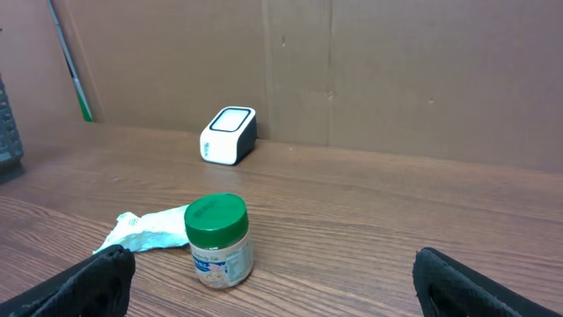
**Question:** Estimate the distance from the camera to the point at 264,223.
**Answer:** Approx. 41.1 cm.

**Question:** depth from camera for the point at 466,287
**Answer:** Approx. 6.9 cm.

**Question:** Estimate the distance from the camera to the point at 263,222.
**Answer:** Approx. 41.3 cm.

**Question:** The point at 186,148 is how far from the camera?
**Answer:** Approx. 68.2 cm.

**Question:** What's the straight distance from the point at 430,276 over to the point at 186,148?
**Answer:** Approx. 65.7 cm.

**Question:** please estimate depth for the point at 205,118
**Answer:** Approx. 77.2 cm.

